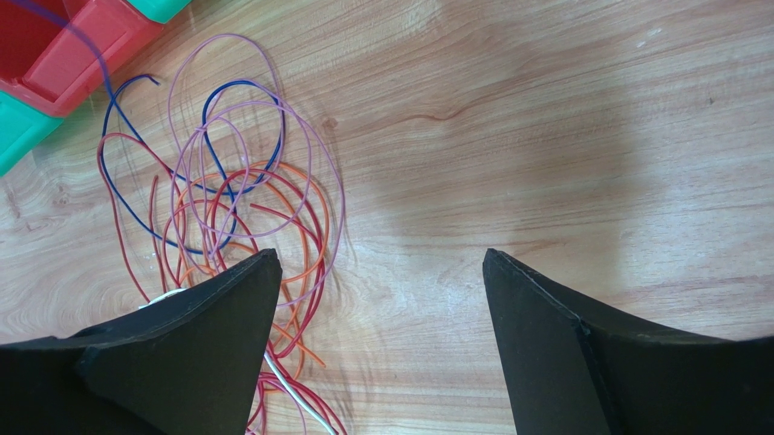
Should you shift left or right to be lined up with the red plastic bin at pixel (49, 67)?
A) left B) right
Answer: A) left
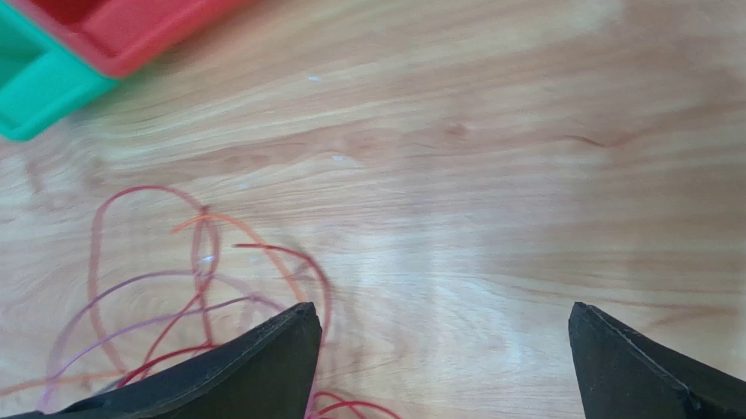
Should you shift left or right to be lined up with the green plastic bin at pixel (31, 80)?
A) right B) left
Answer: B) left
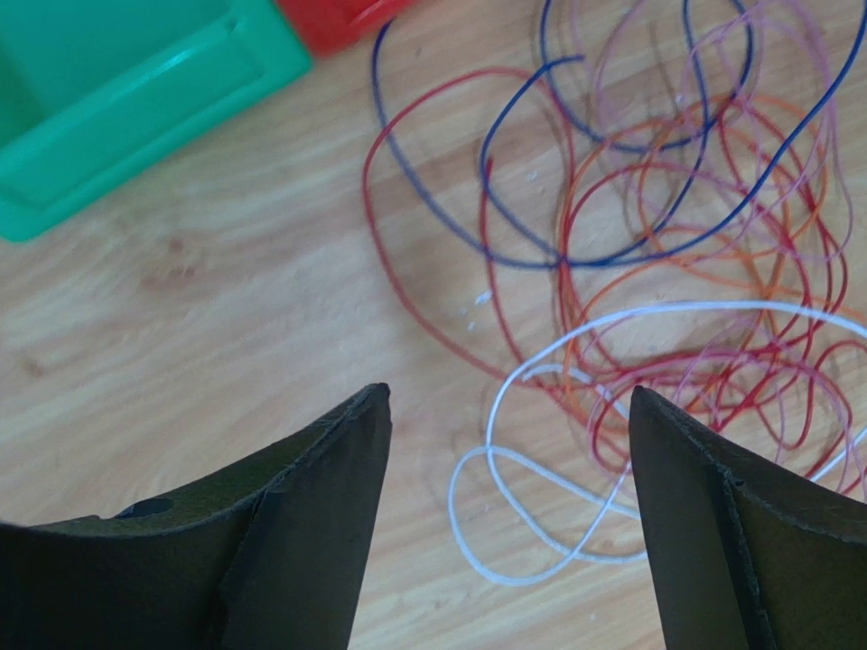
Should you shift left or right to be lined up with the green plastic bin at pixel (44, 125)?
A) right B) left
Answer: B) left
